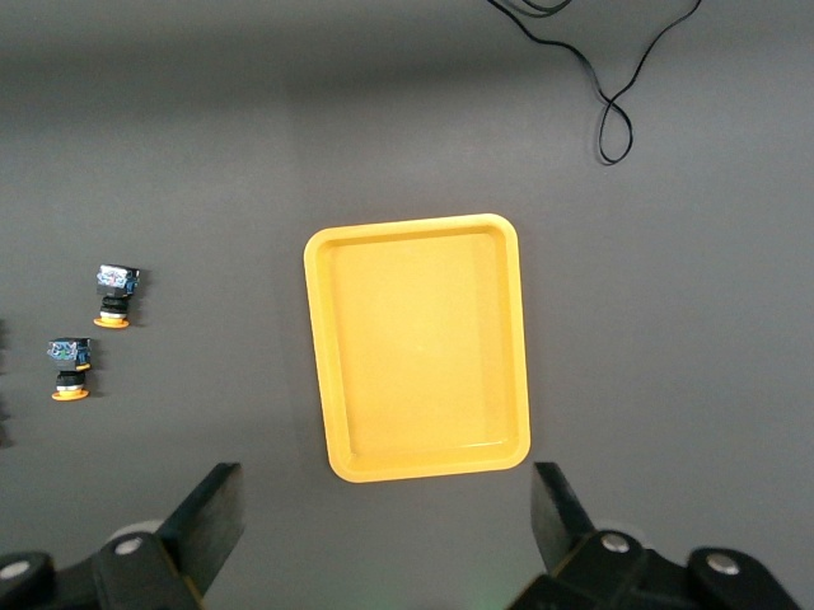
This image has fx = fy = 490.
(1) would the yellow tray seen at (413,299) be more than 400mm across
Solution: no
